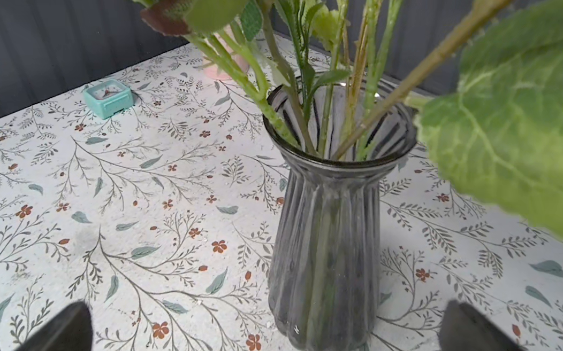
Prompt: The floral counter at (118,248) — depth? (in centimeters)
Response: 42.0 cm

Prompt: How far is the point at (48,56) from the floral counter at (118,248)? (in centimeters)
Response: 44.8 cm

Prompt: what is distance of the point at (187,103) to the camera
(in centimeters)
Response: 62.5 cm

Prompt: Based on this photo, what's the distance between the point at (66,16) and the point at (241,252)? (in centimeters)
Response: 55.2 cm

